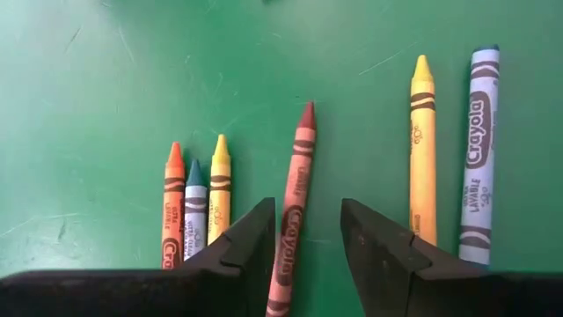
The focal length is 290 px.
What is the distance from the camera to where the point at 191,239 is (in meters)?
0.115

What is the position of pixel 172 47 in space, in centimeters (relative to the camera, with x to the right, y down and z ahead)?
(-6.0, -6.2, 15.3)

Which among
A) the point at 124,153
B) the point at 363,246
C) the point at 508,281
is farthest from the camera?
the point at 124,153

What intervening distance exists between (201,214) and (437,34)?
0.404ft

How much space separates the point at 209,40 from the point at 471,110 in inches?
4.88

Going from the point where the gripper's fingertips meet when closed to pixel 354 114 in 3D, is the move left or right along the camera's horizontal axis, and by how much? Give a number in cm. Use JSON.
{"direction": "right", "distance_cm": 1.9}

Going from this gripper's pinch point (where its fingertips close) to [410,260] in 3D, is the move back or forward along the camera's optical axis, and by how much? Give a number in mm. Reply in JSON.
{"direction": "back", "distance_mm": 47}

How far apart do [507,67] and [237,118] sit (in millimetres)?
110

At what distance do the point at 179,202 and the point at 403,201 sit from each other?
0.090m

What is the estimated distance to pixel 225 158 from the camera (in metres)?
0.121

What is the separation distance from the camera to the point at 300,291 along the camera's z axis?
0.348 ft

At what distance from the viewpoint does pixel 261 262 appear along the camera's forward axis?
7.3 centimetres

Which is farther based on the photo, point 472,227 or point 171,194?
point 171,194

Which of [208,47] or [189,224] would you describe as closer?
[189,224]

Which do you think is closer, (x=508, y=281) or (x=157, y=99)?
(x=508, y=281)

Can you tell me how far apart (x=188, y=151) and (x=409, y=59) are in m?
0.105

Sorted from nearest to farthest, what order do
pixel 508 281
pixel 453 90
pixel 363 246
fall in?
pixel 508 281, pixel 363 246, pixel 453 90

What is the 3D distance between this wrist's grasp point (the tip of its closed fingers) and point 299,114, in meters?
0.042

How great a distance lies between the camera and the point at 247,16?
0.478ft

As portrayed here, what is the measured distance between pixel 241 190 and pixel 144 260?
5.4cm

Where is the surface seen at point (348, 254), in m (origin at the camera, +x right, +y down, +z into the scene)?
(0.022, 0.032, 0.096)

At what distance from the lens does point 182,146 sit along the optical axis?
5.33 inches

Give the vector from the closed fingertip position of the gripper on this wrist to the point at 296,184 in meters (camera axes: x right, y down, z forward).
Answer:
(-0.005, -0.010, 0.002)

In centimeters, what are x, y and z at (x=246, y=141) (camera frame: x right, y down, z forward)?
(-1.7, -0.9, 12.8)

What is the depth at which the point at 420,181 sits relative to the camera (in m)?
0.099

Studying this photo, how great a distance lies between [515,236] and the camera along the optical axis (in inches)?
3.67

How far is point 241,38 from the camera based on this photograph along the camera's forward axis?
14.3 cm
